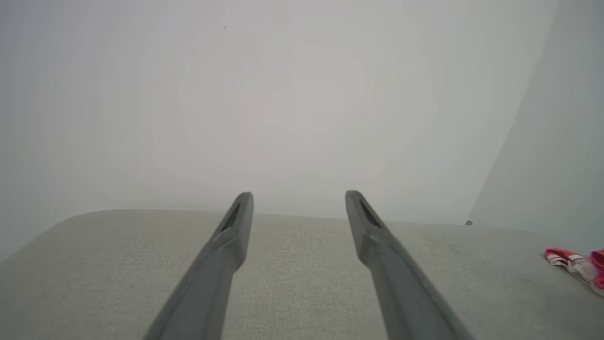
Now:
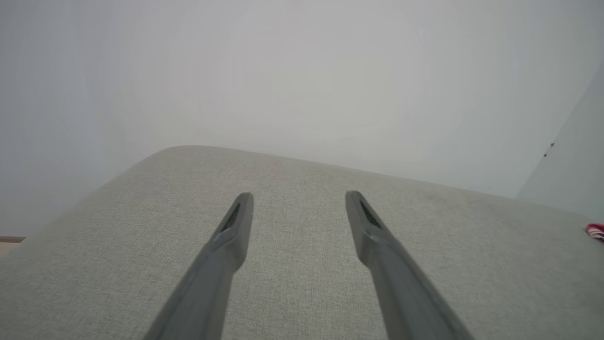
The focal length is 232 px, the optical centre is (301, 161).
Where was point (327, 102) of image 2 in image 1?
[270, 142]
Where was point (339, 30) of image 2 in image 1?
[274, 65]
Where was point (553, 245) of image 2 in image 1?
[525, 290]
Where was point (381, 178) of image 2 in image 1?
[337, 231]
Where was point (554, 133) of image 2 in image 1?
[496, 153]
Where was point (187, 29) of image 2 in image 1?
[87, 68]
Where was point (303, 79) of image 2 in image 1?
[238, 119]
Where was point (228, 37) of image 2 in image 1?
[142, 75]
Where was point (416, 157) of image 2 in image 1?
[371, 190]
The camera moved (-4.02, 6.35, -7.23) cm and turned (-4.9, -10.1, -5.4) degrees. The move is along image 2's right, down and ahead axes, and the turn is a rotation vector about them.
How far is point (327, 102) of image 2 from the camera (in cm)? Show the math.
In image 1: (270, 142)
Lens distortion: small
With the camera's turn undone = (270, 142) rotated by (4.9, 10.1, 5.4) degrees = (314, 121)
Parallax in y = 121 - 102 = 19 px
Pixels from centre = 121 - 161 = -40 px
Depth = (focal length × move down - pixels from centre × move ahead) / parallax = (232 × 6.35 - (-40) × (-7.23)) / 19 = (1473.2 - 289.2) / 19 = 1184 / 19 = 62.3 cm
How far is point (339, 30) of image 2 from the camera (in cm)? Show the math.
In image 1: (274, 65)
Lens distortion: small
With the camera's turn undone = (274, 65) rotated by (4.9, 10.1, 5.4) degrees = (325, 41)
Parallax in x = 325 - 339 = -14 px
Pixels from centre = 325 - 301 = 24 px
Depth = (focal length × move right - pixels from centre × move ahead) / parallax = (232 × (-4.02) - 24 × (-7.23)) / (-14) = (-932.64 - (-173.52)) / (-14) = -759.12 / (-14) = 54.2 cm
